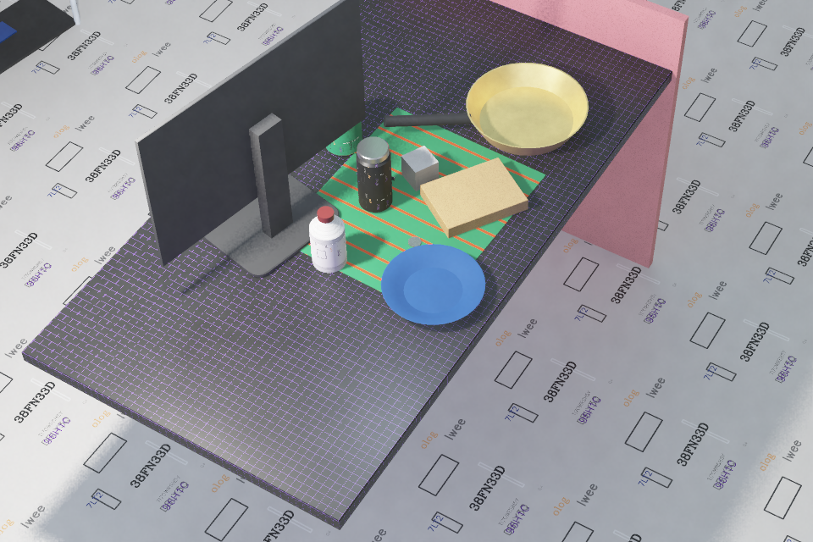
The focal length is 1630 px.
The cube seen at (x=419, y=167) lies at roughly 3.08 m from the camera.
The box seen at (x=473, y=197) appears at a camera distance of 3.06 m.
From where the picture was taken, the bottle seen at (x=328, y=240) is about 2.92 m away.
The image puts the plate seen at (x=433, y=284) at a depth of 2.96 m.
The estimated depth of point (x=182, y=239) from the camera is 2.87 m.
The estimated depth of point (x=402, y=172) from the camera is 3.13 m.
